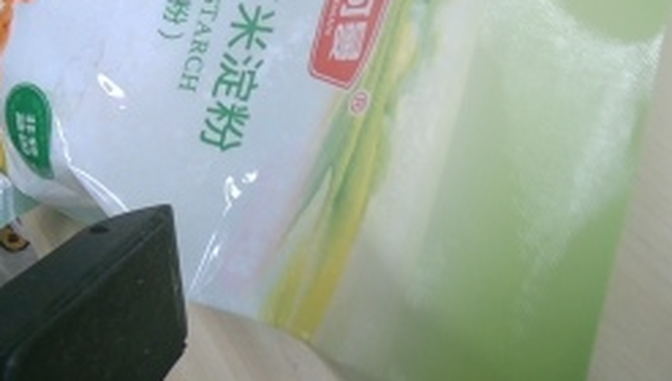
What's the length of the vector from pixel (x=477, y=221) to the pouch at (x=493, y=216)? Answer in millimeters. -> 3 mm
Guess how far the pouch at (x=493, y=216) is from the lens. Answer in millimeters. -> 97 mm
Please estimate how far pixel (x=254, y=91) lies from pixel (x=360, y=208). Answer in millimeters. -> 45 mm
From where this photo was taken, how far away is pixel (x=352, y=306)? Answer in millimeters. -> 103 mm
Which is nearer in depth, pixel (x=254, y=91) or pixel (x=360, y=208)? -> pixel (x=360, y=208)
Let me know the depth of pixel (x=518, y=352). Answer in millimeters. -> 95 mm
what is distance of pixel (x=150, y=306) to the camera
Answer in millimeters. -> 85 mm
